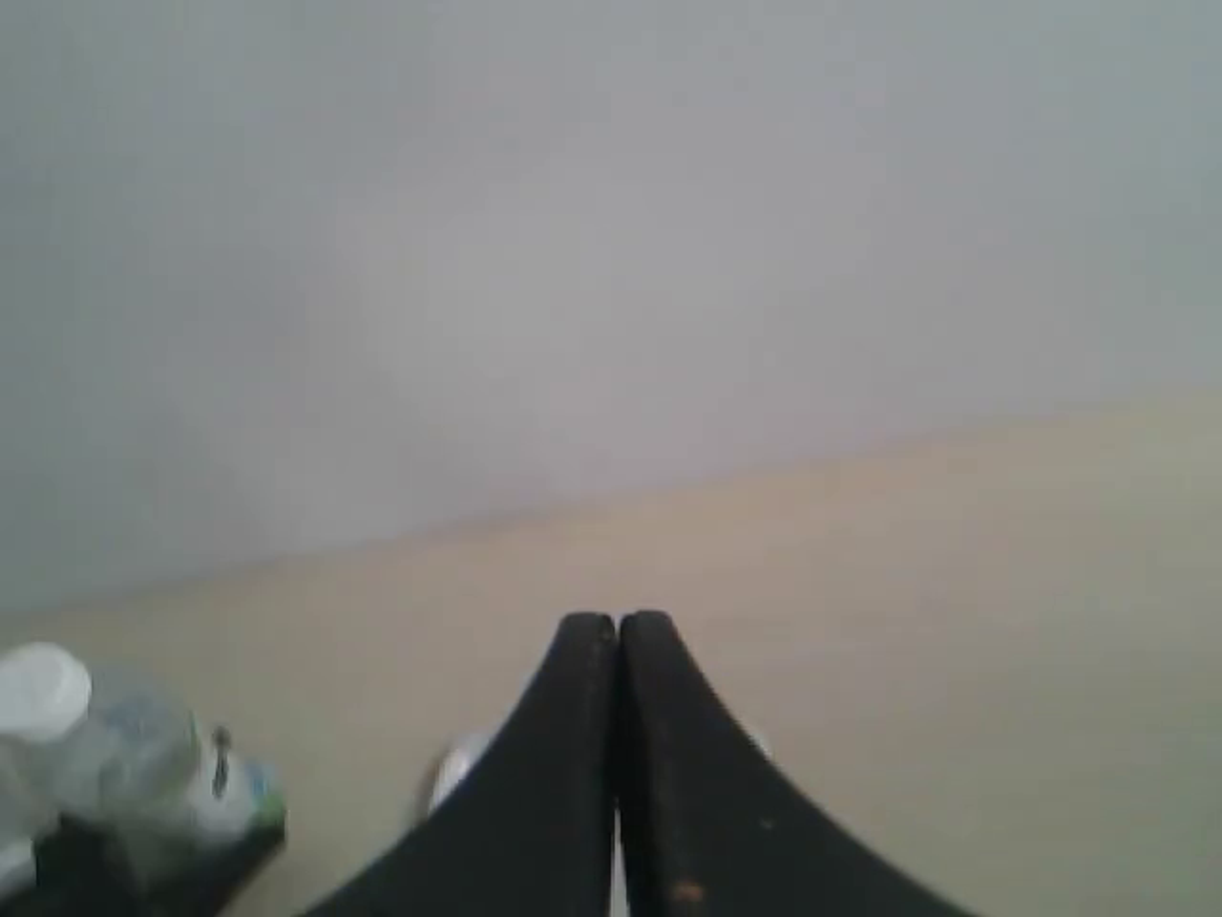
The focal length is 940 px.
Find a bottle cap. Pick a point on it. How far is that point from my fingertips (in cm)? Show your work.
Where the fingertips would meet: at (620, 686), depth ≈ 12.0 cm
Bottle cap: at (44, 679), depth ≈ 38.8 cm
Ahead = object depth - fingertip depth = 38.8 - 12.0 = 26.8 cm
Right of the fingertips ≈ -23.2 cm
Down from the fingertips ≈ 7.1 cm
Total distance = √(ahead² + right² + down²) = √(26.8² + (-23.2)² + 7.1²) = 36.2 cm
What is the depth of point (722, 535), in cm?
64.2
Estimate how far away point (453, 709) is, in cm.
59.1
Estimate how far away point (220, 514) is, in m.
0.709
